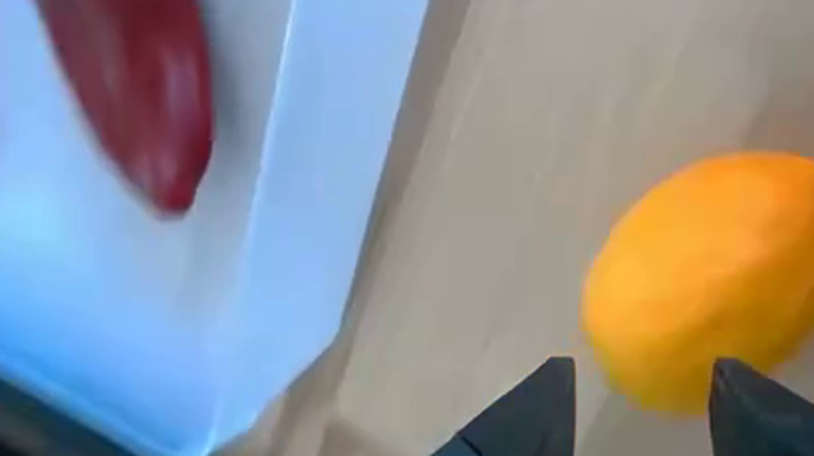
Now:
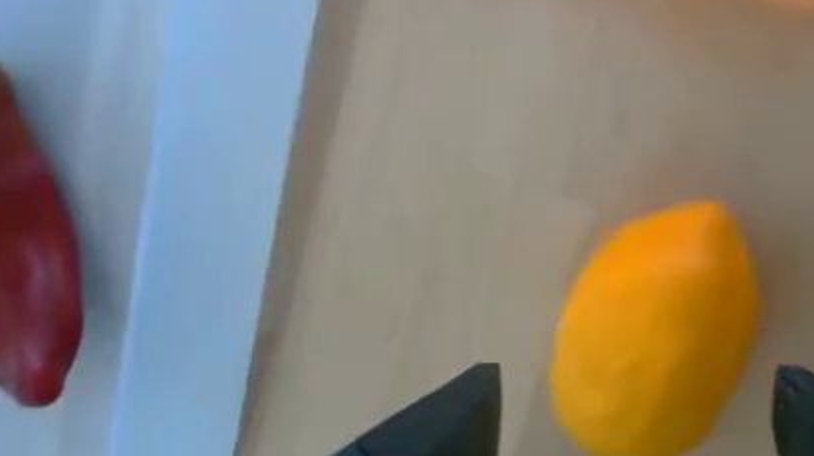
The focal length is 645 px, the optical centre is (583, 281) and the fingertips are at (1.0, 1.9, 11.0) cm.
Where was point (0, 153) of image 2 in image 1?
out of view
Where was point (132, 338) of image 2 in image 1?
[263, 174]
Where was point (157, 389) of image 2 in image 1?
[281, 219]
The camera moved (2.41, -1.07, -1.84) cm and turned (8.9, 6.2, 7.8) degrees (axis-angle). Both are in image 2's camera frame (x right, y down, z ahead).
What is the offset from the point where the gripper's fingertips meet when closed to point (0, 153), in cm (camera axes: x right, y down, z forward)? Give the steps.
Same point in image 1: out of view, so can't triangulate
Depth by eye ≈ 20.6 cm
Right of the camera ≈ -18.9 cm
Down from the camera ≈ -4.2 cm
From the fingertips = (right, down, depth) − fingertips = (-18.9, -4.2, 20.6) − (1.0, 1.9, 11.0) = (-19.9, -6.1, 9.6) cm
Between the fingers? no
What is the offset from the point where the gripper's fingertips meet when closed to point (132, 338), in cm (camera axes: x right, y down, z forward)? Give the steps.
Same point in image 1: (263, 174)
Lens distortion: small, but the shift is too small to rely on once the turn is undone
Depth by eye ≈ 23.5 cm
Right of the camera ≈ -16.7 cm
Down from the camera ≈ 2.1 cm
From the fingertips = (right, down, depth) − fingertips = (-16.7, 2.1, 23.5) − (1.0, 1.9, 11.0) = (-17.7, 0.2, 12.5) cm
Between the fingers? no
